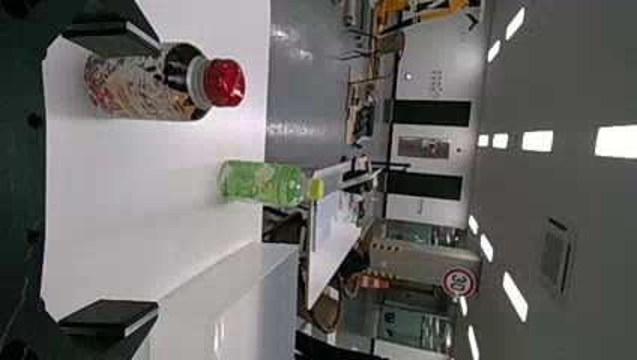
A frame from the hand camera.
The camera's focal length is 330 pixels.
**Width of the bottle at pixel 167,87 please. Measure in metres. A rough figure will do.**
Something like 0.06 metres.

**What is the longest dimension of the bottle at pixel 167,87 (metres)? A rough figure will do.**
0.13 metres.

